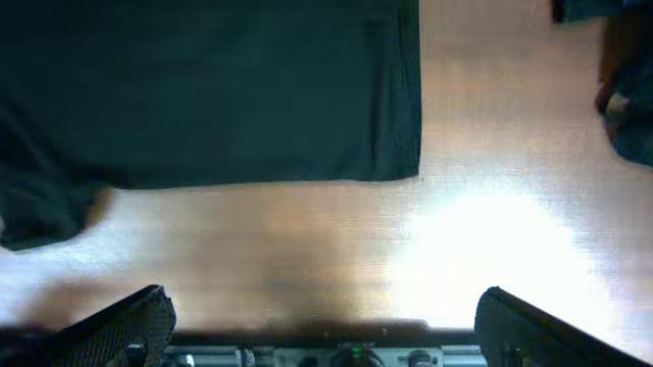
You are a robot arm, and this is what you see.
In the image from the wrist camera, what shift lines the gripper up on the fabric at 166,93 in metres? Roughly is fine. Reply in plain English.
Move 0.17m to the left and 0.01m up to align with the fabric at 166,93.
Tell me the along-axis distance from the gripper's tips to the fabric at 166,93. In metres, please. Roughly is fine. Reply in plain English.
Looks like 0.29m.
